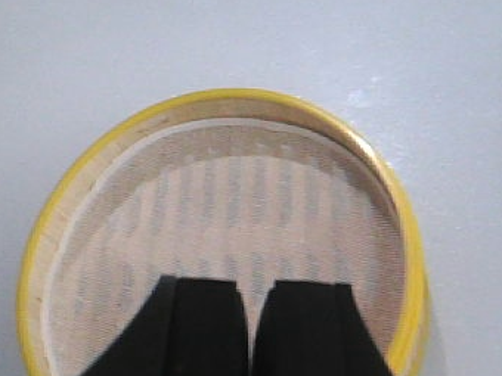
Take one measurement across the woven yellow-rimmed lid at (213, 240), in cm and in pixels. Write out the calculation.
Actual size ≈ 22.0 cm
Edges: (27, 248), (418, 233)
Size in the image = √((418 - 27)² + (248 - 233)²) = 391 px
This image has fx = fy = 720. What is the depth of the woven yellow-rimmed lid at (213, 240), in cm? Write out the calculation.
Depth = focal length × actual size / size in the image = 720 × 22.0 / 391 = 40.5 cm
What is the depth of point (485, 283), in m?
0.41
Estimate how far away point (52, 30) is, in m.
0.58
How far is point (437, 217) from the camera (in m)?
0.43
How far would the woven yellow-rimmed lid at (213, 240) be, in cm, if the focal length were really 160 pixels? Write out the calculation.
Depth = focal length × actual size / size in the image = 160 × 22.0 / 391 = 9.0 cm
